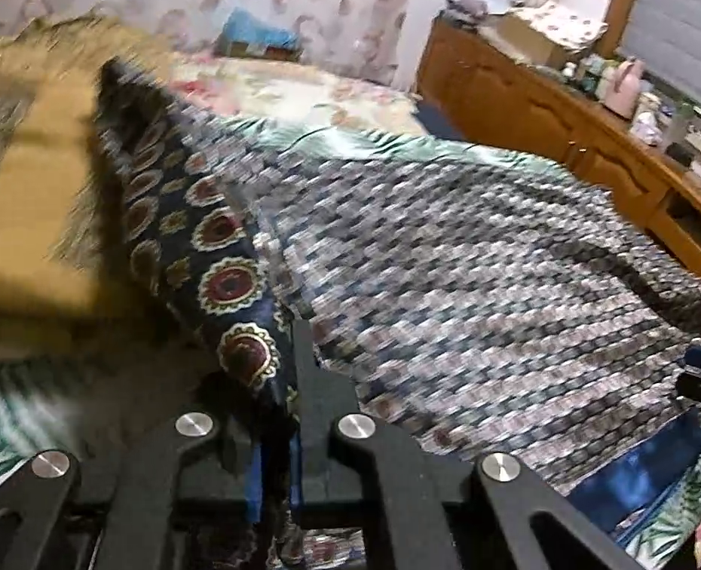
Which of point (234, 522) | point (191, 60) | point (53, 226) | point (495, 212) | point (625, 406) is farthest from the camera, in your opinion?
point (191, 60)

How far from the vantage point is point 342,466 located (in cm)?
7.7

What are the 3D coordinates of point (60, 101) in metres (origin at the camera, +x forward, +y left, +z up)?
(0.229, 0.176, 0.110)

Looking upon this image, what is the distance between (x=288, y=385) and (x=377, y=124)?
1.219 meters

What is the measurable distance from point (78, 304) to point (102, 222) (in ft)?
0.148

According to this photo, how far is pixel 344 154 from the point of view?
0.396 meters

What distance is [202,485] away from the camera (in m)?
0.069

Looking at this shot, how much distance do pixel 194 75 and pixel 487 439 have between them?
1168 millimetres

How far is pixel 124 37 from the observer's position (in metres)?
0.294

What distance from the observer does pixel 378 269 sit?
11.49 inches

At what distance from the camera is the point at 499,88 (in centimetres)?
172.2

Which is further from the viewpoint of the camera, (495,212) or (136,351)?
(495,212)

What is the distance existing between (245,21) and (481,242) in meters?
1.777

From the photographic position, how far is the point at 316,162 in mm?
360

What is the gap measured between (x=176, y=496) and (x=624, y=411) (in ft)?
0.955

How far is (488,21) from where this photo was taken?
69.74 inches

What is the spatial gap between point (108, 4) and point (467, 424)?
1.994 metres

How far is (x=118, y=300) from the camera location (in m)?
0.168

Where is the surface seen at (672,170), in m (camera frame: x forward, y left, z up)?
(1.182, -1.035, 0.307)

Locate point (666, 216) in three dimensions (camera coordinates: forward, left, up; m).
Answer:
(1.163, -0.967, 0.161)

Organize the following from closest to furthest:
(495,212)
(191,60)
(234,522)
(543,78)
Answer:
1. (234,522)
2. (495,212)
3. (191,60)
4. (543,78)

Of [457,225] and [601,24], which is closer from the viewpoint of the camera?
[457,225]

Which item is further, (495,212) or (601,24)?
(601,24)
